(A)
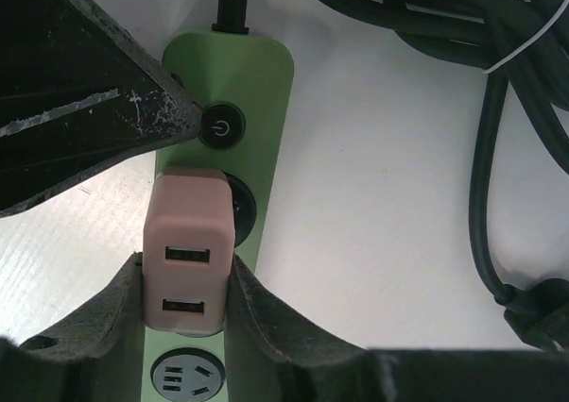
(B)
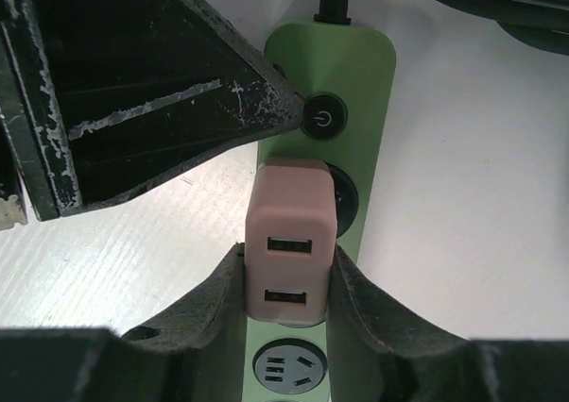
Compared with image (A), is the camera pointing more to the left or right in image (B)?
left

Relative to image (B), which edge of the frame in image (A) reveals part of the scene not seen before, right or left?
right

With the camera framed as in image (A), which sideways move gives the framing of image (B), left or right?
left

